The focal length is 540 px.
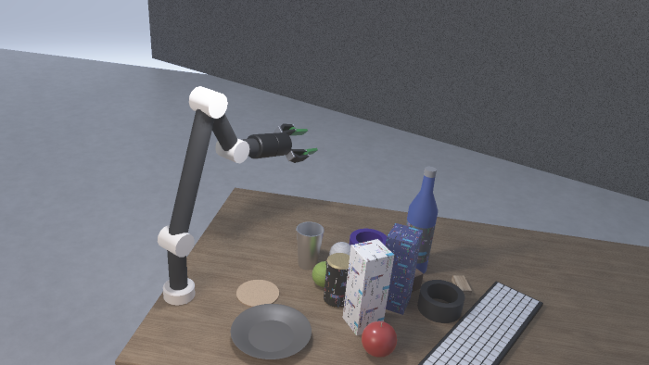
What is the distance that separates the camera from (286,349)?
117.2 cm

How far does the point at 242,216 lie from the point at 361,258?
609 mm

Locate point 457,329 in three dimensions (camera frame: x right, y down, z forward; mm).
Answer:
(309, 342, 1254)

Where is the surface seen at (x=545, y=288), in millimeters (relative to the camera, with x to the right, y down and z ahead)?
(595, 287, 1450)

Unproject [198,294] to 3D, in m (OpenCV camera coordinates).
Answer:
(-0.306, 0.273, 1.328)

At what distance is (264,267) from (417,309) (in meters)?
0.414

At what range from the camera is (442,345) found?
120.4 centimetres

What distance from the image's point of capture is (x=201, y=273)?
4.595 ft

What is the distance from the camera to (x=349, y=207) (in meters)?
1.772

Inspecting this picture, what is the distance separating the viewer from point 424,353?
3.939 ft

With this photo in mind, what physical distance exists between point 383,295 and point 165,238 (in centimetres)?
50.5

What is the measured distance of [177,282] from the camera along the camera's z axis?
1.270m

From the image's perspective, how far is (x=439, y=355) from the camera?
1175 millimetres

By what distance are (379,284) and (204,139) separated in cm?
49.7

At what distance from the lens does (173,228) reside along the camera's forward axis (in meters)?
1.217

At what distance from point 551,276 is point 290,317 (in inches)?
29.64

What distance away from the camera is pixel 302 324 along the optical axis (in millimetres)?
1235
